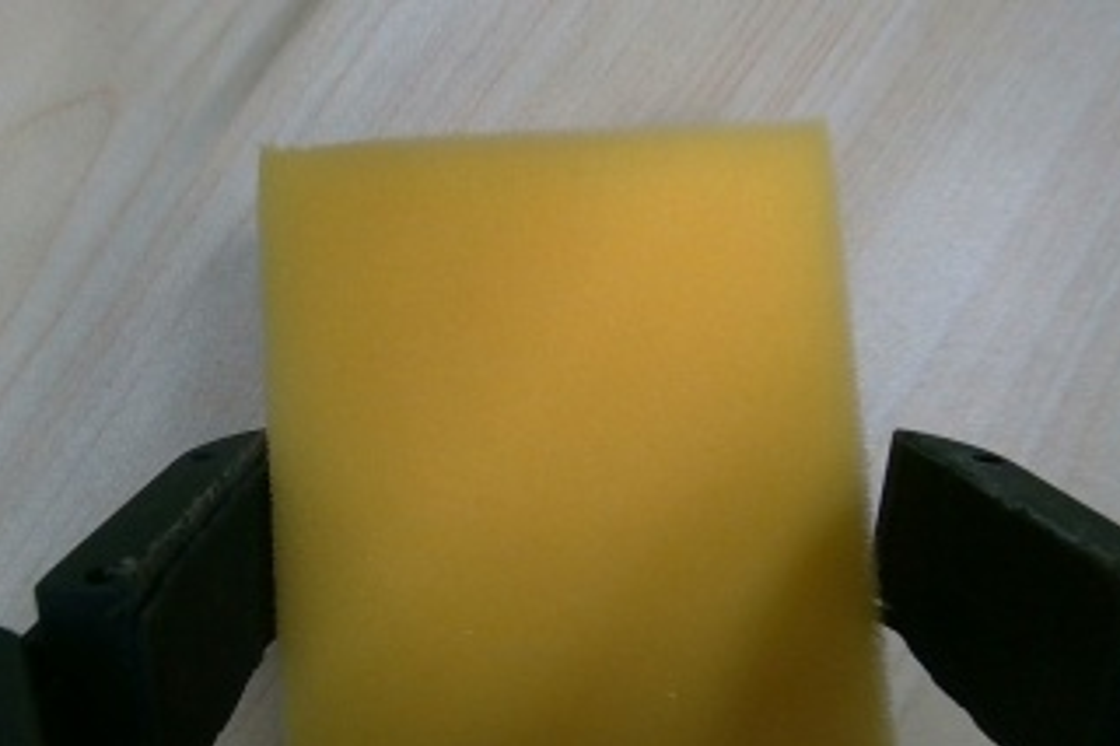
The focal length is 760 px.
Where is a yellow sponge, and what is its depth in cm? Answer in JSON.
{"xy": [579, 618], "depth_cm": 8.0}
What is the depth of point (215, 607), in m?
0.07
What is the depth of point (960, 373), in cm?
12.3
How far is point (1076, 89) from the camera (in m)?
0.13
